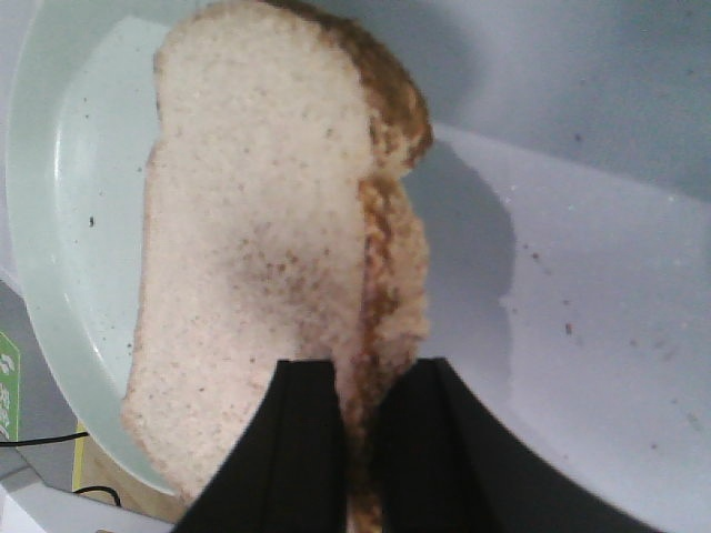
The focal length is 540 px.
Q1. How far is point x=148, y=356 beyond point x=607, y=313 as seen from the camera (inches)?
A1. Around 2.1 inches

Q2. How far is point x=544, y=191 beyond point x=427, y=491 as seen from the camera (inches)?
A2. Around 1.2 inches

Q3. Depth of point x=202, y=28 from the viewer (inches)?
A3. Around 4.9 inches

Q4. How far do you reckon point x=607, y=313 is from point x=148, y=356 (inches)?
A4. Around 4.8 inches

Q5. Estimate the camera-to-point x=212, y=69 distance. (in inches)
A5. Around 4.9 inches

